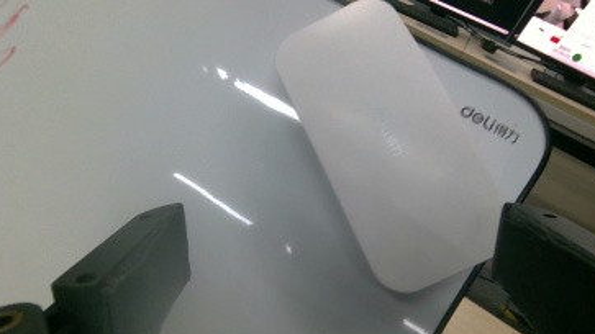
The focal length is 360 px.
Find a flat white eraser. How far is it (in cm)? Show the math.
Pixel: (389, 148)
Opposite edges: (328, 176), (456, 113)
Span in the image = sqrt((456 - 328)^2 + (176 - 113)^2) = 143 px
Real span ≈ 6.3 cm
Distance from the camera = focal length * real span / span in the image = 360 * 6.3 / 143 = 15.9 cm
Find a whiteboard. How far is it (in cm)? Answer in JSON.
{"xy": [166, 148], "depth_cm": 19.5}
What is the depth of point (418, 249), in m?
0.152
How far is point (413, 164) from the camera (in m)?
0.156
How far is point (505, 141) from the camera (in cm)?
16.4
